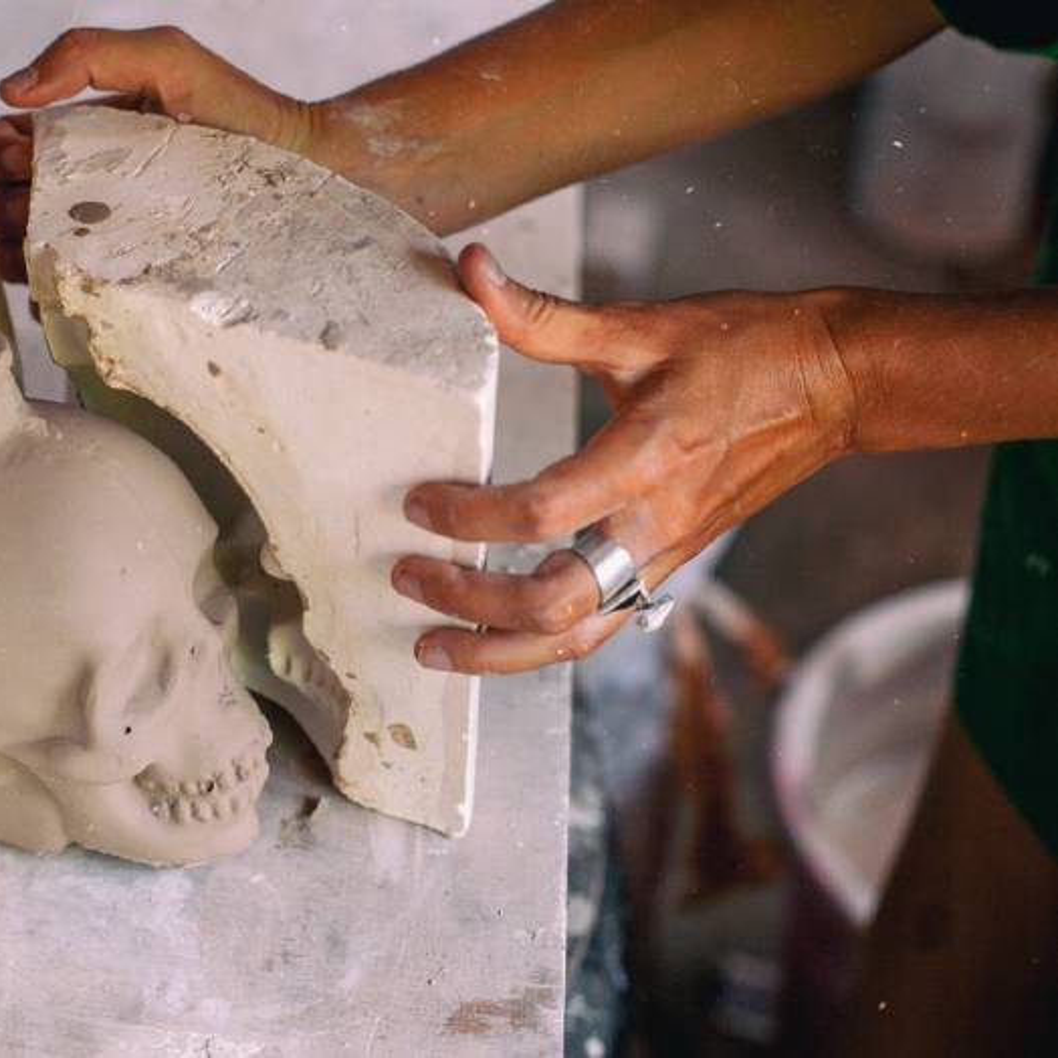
1. distance from the silver ring at (618, 580) to the clay skull at (59, 626) (centimeters)? Reply in plain English.
Around 17.0 cm, point to point.
2. Is the clay skull or is the plastic container at (857, 780) the farther one from the camera? Reply in plain English.
It would be the plastic container.
3. I need the length of the silver ring at (618, 580). I need it in centimeters. Reply in plain English.
Best guess, 3.8 cm.
4. Need depth of the silver ring at (618, 580) from the camera. I need it in centimeters. Reply in plain English.
Depth: 76.7 cm.
